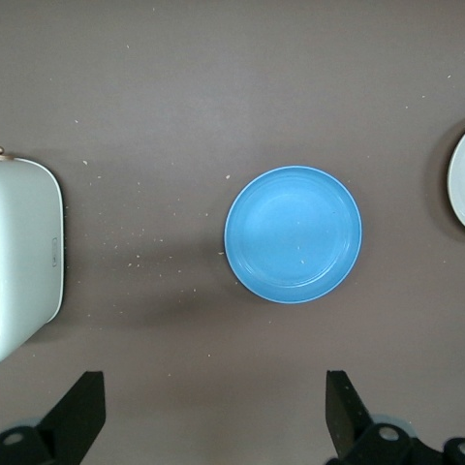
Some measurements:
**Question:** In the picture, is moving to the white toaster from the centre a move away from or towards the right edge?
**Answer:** away from

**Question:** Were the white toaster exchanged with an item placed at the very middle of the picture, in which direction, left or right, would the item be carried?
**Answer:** left

